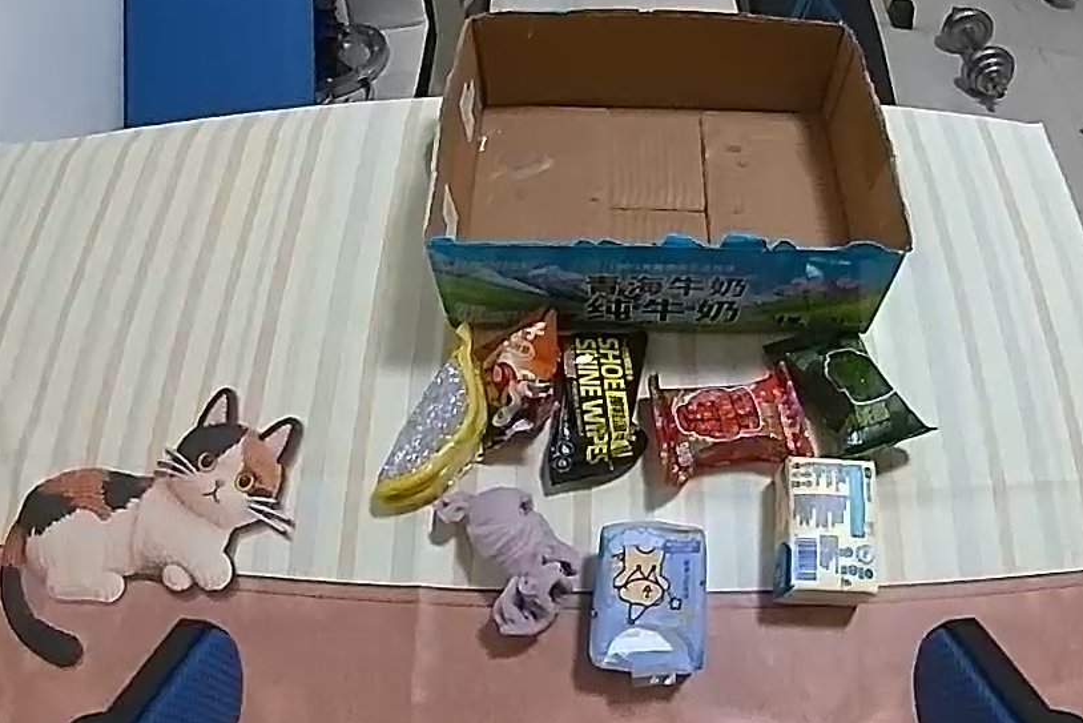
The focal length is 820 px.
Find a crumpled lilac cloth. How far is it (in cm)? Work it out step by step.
Position in the image: (512, 553)
Edge pixels: (478, 490), (555, 618)
Span in the image = √((555 - 478)² + (618 - 490)²) = 149 px
Real span ≈ 9.9 cm
Distance = focal length × real span / span in the image = 820 × 9.9 / 149 = 54.5 cm
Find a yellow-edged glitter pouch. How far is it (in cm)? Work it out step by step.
Position in the image: (426, 433)
Edge pixels: (407, 414), (479, 449)
Span in the image = √((479 - 407)² + (449 - 414)²) = 80 px
Real span ≈ 5.7 cm
Distance = focal length × real span / span in the image = 820 × 5.7 / 80 = 58.4 cm
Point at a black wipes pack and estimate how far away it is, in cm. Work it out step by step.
Position in the image: (602, 409)
Edge pixels: (594, 330), (594, 485)
Span in the image = 485 - 330 = 155 px
Real span ≈ 11.4 cm
Distance = focal length × real span / span in the image = 820 × 11.4 / 155 = 60.3 cm
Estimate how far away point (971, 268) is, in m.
0.67
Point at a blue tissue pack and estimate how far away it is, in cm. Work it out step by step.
Position in the image: (652, 595)
Edge pixels: (643, 685), (653, 521)
Span in the image = √((653 - 643)² + (685 - 521)²) = 164 px
Real span ≈ 10.7 cm
Distance = focal length × real span / span in the image = 820 × 10.7 / 164 = 53.5 cm
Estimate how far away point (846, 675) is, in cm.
51.3
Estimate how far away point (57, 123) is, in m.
0.90
